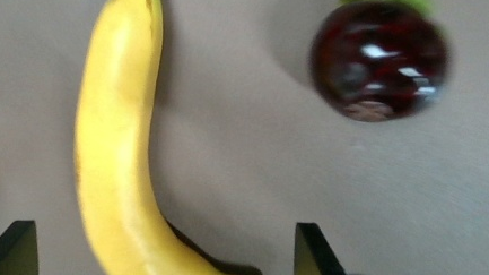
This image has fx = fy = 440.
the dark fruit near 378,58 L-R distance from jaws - 3.5 inches right.
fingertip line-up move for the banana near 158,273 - 0.3 inches left; 1.7 inches down.
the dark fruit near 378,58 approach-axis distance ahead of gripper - 1.2 inches.
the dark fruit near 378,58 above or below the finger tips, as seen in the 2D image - Above.
